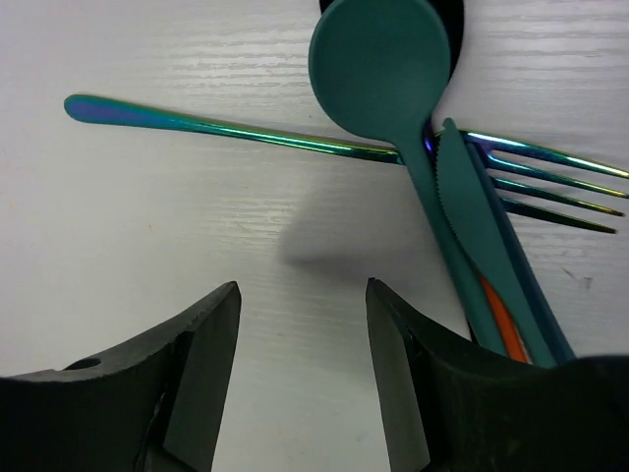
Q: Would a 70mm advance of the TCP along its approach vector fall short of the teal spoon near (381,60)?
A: No.
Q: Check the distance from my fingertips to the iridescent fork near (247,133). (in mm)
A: 64mm.
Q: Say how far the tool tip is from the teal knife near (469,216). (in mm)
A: 65mm.
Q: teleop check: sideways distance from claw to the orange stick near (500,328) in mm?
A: Right: 73mm.
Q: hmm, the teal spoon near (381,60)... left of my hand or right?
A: Right.
